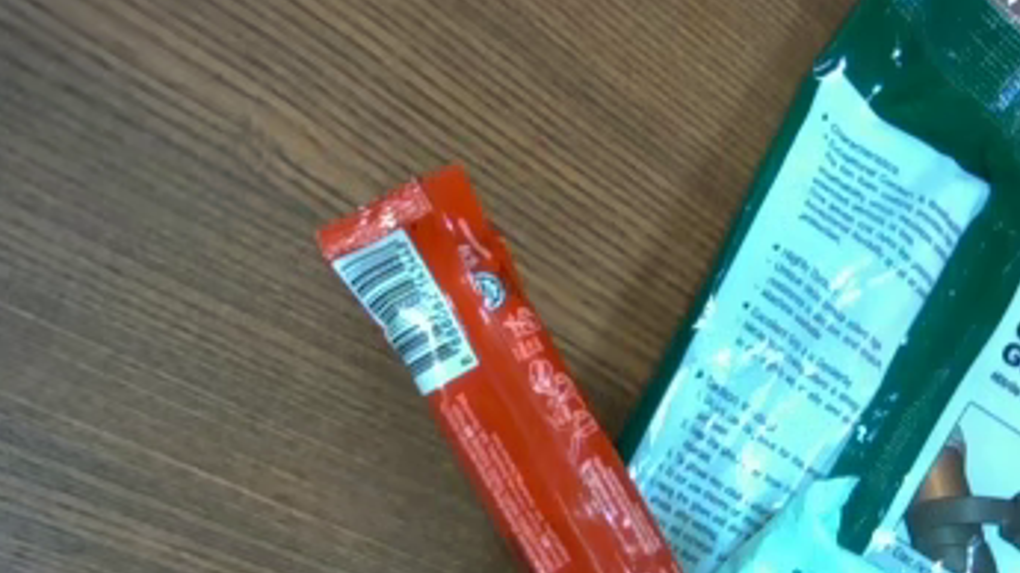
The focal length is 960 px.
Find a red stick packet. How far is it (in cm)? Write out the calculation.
Position in the image: (415, 252)
Edge pixels: (523, 560), (637, 492)
Size in the image = √((637 − 523)² + (560 − 492)²) = 133 px
Physical size ≈ 2.7 cm
Distance from the camera = focal length × physical size ÷ size in the image = 960 × 2.7 ÷ 133 = 19.5 cm
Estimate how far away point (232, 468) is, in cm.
19.0
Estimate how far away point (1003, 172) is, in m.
0.238
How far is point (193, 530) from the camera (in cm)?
18.8
